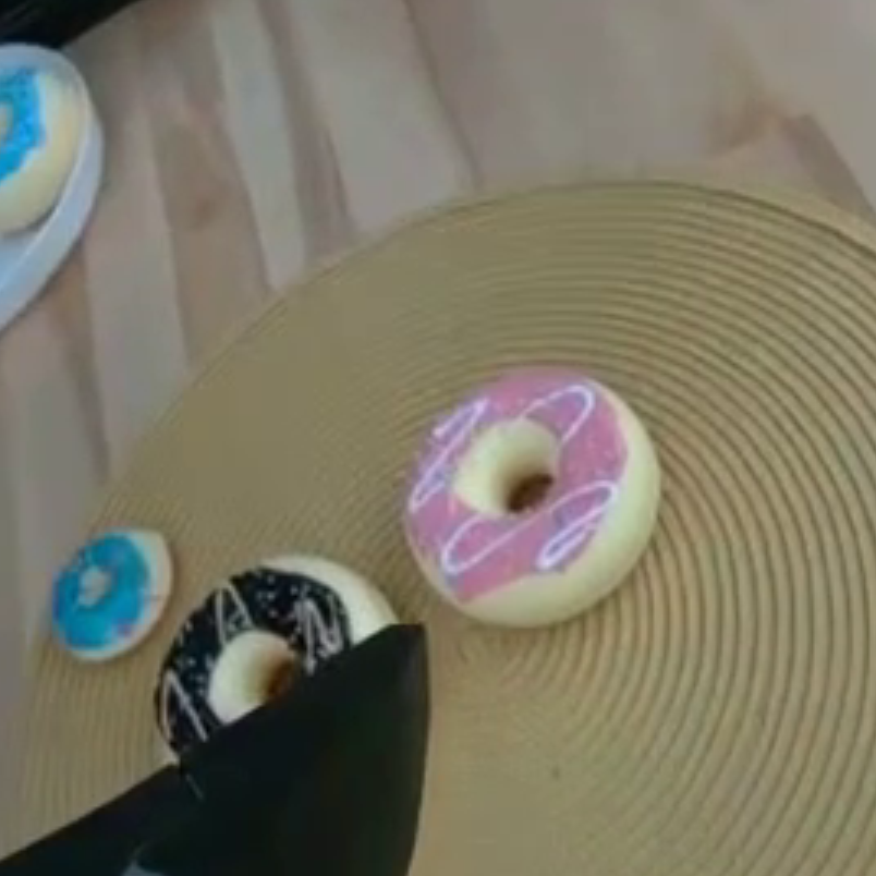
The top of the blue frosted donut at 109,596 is 1.8 centimetres above the tabletop.
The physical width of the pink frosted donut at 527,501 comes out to 7.8 centimetres.
